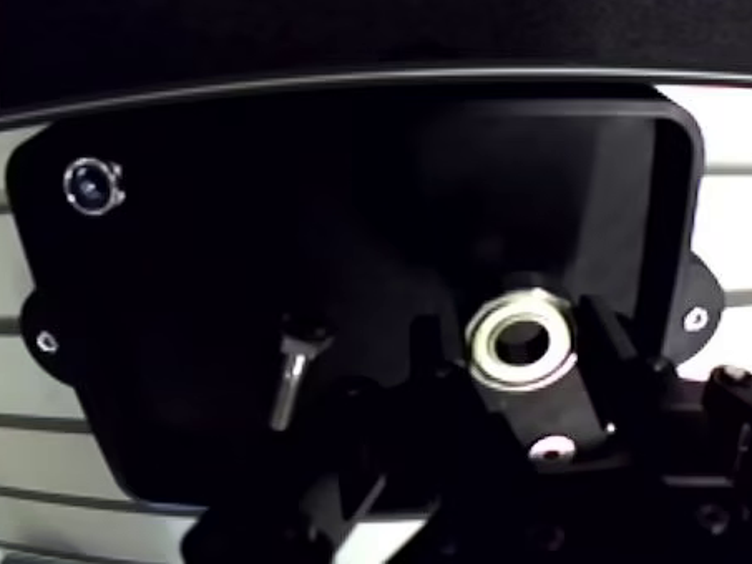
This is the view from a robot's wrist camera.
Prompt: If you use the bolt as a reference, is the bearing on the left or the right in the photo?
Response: right

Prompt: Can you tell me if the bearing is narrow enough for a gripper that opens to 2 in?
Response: yes

